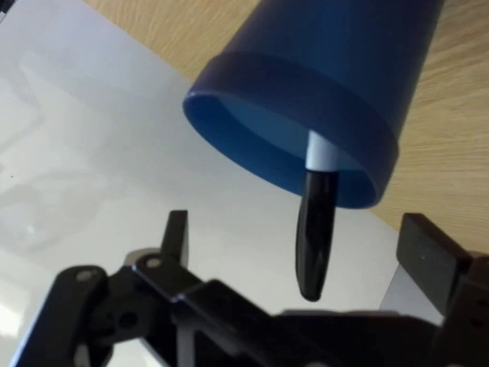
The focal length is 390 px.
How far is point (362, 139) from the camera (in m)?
0.104
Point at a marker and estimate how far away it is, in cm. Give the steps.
Position in the image: (319, 200)
Opposite edges: (299, 214), (333, 219)
Apparent size = √((333 − 299)² + (219 − 214)²) = 34 px
True size ≈ 1.3 cm
Distance = focal length × true size ÷ apparent size = 390 × 1.3 ÷ 34 = 14.9 cm
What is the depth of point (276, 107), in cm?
10.3
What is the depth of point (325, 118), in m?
0.102
